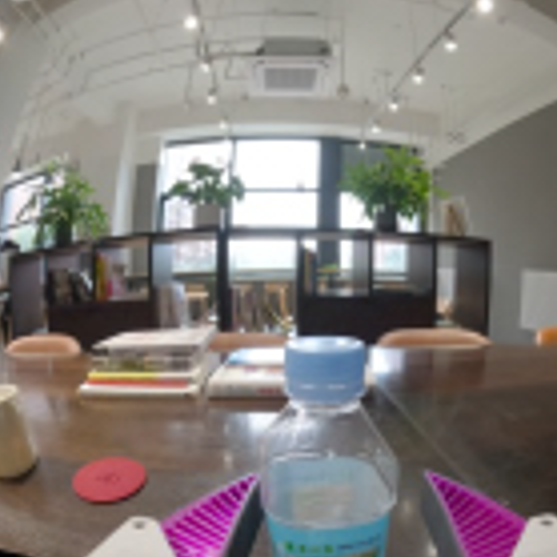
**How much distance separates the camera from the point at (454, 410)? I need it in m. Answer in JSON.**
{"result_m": 0.44}

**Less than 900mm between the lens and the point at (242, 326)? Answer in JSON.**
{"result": false}

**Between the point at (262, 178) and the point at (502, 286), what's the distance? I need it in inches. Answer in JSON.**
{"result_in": 174}

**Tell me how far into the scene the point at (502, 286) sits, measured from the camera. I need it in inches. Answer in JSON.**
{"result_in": 153}

